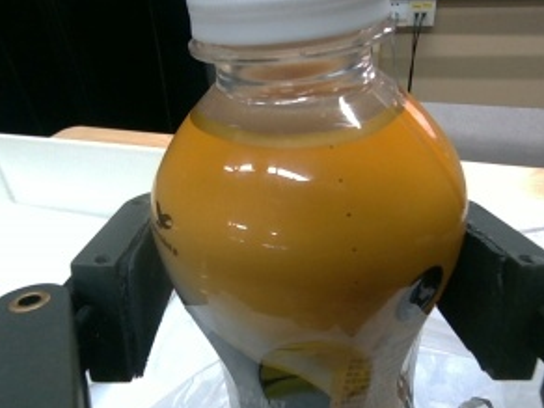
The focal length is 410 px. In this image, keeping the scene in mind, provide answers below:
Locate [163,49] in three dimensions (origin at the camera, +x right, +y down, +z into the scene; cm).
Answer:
(-37.0, -52.6, 137.6)

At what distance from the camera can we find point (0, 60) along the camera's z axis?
126.4cm

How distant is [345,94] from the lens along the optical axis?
68 mm

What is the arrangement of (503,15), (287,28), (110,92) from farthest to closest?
(110,92), (503,15), (287,28)

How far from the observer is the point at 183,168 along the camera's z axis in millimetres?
73

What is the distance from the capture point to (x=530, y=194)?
0.406m

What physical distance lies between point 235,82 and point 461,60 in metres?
1.496

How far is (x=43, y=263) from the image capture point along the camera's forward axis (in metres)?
0.367

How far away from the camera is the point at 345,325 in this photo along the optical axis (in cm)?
6.7

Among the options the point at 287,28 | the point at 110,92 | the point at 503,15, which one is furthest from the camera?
the point at 110,92

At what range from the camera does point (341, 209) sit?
61 mm

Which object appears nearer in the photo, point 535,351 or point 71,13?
point 535,351

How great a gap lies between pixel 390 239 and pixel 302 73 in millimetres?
30

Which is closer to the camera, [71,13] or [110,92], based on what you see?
[71,13]

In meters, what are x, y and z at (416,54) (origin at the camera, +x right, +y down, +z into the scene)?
(0.494, -0.510, 1.378)

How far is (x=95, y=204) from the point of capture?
0.413 meters

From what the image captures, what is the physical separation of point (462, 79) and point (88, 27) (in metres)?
1.303

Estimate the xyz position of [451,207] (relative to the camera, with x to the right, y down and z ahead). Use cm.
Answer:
(3.1, 0.1, 7.0)

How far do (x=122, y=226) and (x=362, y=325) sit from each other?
0.052 m

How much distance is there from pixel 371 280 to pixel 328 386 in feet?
0.098

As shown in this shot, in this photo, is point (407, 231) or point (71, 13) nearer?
point (407, 231)

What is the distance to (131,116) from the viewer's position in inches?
61.54
